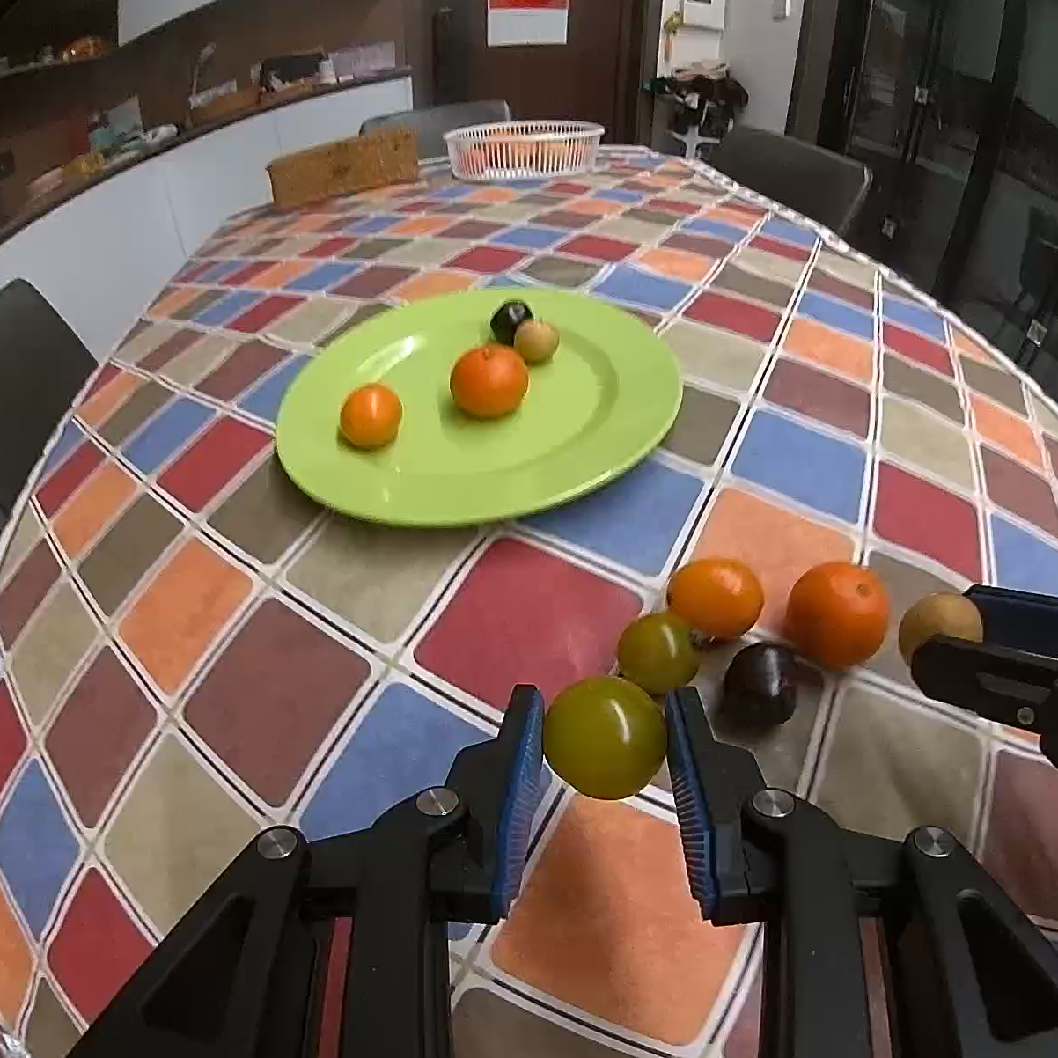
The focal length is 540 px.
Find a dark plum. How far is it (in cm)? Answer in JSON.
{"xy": [758, 681], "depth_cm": 16.9}
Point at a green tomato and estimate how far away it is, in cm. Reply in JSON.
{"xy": [604, 738], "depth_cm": 11.2}
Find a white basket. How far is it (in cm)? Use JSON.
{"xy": [524, 148], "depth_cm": 63.0}
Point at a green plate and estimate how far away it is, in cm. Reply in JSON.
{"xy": [574, 459], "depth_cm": 23.6}
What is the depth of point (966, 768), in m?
0.166
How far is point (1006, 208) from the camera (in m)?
0.852
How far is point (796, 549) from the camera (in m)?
0.229
